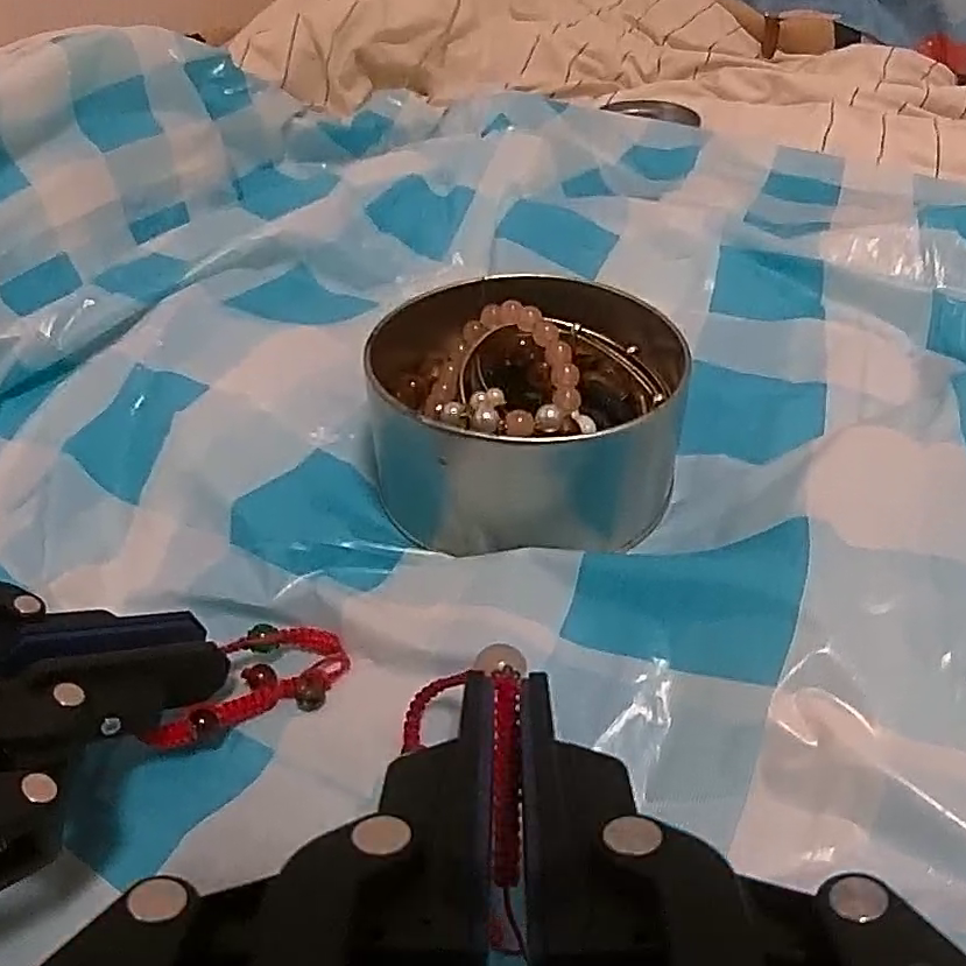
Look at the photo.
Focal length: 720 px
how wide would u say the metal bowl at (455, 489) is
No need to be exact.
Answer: 0.09 metres
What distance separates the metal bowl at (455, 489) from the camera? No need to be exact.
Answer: 0.19 metres
